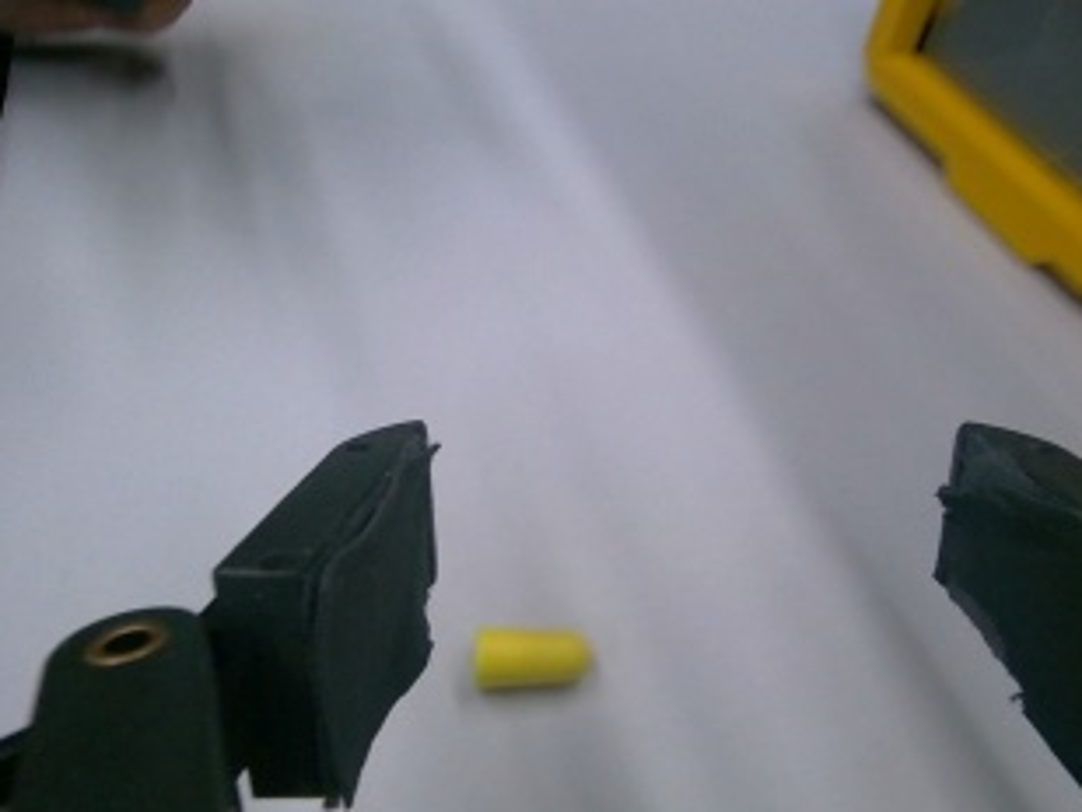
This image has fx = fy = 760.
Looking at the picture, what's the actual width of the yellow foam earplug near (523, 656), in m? Approximately 0.012m.
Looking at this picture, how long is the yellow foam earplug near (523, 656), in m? It measures roughly 0.024m.
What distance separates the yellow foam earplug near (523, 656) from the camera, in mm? The depth is 155mm.
